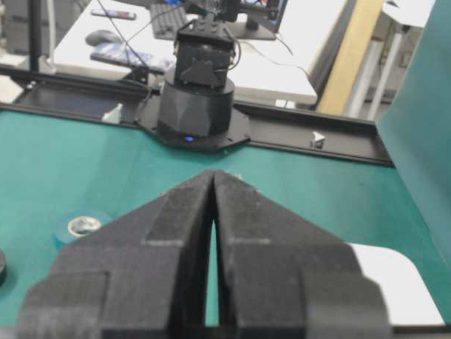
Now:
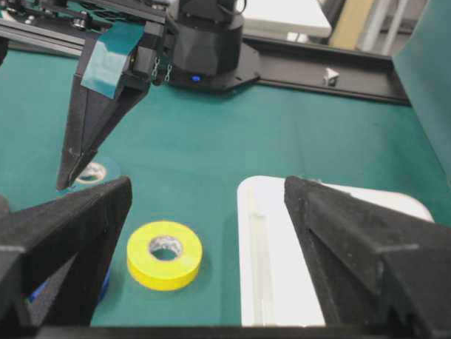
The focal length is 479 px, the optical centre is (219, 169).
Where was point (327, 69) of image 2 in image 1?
[314, 133]
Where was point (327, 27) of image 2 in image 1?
[314, 96]
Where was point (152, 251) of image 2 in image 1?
hidden
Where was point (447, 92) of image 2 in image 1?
[427, 154]
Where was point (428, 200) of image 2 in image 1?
[414, 255]
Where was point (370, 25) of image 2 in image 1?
[354, 95]
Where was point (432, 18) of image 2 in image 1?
[410, 86]
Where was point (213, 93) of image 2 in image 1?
[205, 153]
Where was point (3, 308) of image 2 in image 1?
on the gripper
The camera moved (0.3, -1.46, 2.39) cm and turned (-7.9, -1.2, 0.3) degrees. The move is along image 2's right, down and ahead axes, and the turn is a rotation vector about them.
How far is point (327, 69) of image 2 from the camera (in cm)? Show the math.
Match in image 1: (314, 133)
Lens distortion: small
With the camera's turn undone = (314, 133) rotated by (7.9, 1.2, -0.3) degrees = (326, 65)
Parallax in y = 65 − 69 = -4 px, too small to triangulate
Depth ≈ 83.4 cm
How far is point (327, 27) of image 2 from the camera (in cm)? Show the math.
Match in image 1: (314, 96)
Lens distortion: small
With the camera's turn undone = (314, 96) rotated by (7.9, 1.2, -0.3) degrees = (327, 25)
Parallax in y = 25 − 27 = -2 px, too small to triangulate
Depth ≈ 122.4 cm
